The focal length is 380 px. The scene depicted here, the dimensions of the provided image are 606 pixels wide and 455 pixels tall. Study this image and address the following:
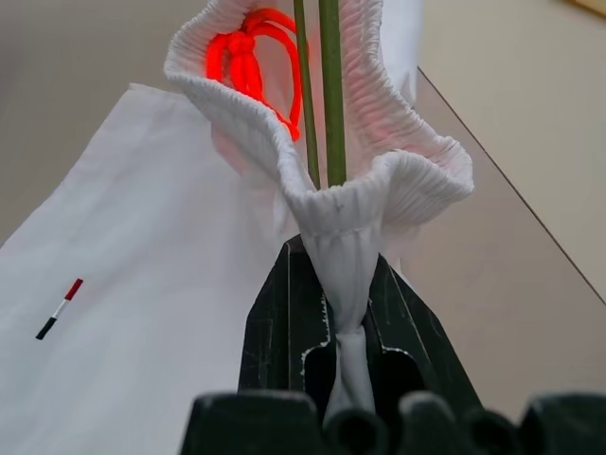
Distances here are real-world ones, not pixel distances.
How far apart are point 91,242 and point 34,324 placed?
0.057 meters

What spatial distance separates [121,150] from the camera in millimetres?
275

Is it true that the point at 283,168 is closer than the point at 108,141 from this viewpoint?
Yes

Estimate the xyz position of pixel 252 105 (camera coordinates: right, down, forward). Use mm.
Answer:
(-10, -25, 79)

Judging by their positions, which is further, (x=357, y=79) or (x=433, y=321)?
(x=357, y=79)

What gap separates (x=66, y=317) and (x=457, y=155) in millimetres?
223

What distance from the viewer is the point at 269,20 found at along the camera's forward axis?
129mm

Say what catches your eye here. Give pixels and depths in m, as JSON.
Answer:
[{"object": "fabric", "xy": [346, 238], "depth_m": 0.064}]

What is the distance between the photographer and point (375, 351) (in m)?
0.061

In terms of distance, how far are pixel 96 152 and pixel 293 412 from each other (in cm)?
27.6

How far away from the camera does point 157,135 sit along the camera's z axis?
28.6 centimetres

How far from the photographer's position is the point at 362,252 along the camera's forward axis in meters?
0.064

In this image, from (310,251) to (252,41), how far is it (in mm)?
94

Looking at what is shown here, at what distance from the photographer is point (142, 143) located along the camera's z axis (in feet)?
0.921

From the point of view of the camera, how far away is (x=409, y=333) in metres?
0.061

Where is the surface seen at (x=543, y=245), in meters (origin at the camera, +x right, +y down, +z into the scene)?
(0.181, 0.016, 0.270)

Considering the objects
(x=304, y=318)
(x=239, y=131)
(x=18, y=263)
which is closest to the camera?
(x=304, y=318)

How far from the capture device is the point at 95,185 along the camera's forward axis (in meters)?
0.258
